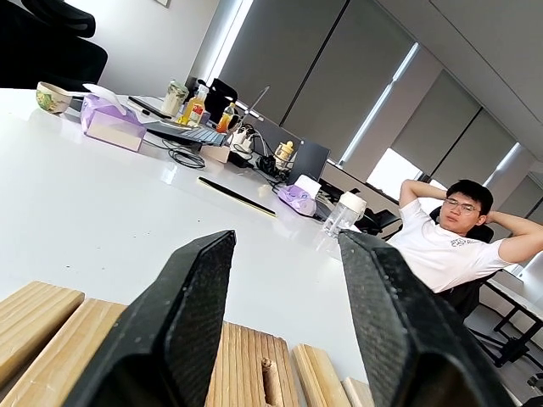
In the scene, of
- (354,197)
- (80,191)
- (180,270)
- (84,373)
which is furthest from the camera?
(354,197)

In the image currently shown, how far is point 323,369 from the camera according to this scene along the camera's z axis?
25.2 cm

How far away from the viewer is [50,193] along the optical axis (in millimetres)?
295

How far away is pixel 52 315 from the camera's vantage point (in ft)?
0.54

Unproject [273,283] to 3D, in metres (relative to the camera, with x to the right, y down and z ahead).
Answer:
(-0.010, 0.095, 0.382)

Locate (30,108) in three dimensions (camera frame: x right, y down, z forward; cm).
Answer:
(-45.5, -20.2, 46.3)

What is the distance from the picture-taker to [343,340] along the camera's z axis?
34.7cm

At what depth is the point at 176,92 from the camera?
3.812ft

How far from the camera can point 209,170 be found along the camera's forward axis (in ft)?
2.44

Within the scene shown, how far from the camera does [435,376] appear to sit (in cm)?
5.0

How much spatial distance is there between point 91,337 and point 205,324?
0.14 m

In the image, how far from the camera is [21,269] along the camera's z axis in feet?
0.66

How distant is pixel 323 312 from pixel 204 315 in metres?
0.34

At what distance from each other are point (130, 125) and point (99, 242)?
1.158ft

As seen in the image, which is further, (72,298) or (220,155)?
(220,155)

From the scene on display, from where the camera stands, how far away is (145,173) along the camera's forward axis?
0.49m

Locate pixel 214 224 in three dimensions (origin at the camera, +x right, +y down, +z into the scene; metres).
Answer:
(-0.116, 0.007, 0.451)

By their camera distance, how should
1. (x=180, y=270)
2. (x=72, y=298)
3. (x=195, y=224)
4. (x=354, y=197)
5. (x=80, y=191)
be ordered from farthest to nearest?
(x=354, y=197) > (x=195, y=224) > (x=80, y=191) > (x=72, y=298) > (x=180, y=270)

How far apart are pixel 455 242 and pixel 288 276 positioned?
1000mm

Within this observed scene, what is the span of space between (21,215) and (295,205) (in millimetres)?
669

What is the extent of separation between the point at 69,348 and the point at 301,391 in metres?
0.18

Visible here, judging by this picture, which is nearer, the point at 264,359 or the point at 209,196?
the point at 264,359

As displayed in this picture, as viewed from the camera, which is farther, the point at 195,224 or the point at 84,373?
the point at 195,224
